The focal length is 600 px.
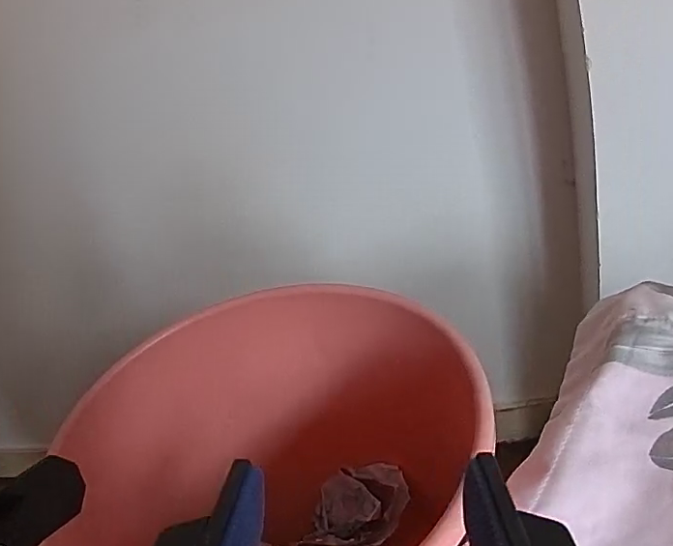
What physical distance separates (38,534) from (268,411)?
254 mm

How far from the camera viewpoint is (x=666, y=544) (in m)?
0.190

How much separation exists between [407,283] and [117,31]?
0.450 meters

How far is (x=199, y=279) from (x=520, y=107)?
0.439 m

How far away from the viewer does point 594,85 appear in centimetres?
45.9

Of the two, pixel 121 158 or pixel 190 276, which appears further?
pixel 190 276

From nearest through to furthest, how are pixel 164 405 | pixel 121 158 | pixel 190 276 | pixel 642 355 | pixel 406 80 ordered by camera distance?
pixel 642 355
pixel 164 405
pixel 406 80
pixel 121 158
pixel 190 276

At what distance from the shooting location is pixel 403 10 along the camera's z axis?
1.806ft

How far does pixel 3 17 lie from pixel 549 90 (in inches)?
24.50

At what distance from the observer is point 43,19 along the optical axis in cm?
58.0

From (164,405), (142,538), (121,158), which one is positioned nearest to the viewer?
(142,538)

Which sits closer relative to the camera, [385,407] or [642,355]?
[642,355]

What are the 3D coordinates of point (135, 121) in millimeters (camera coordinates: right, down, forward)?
(-229, -176, 642)

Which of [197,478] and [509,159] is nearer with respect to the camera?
[197,478]

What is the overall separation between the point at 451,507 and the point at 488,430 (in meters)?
0.038

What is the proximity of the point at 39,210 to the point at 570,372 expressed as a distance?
0.680m

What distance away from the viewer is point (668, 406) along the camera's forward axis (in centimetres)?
24.3

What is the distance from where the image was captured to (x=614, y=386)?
0.830 ft

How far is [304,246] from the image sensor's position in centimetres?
71.0

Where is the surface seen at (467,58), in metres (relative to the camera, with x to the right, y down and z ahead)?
(0.130, -0.220, 0.569)

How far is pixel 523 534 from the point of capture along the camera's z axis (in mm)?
89

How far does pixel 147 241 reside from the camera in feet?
2.384

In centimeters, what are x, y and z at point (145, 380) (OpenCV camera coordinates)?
(-11.3, 6.2, 33.6)
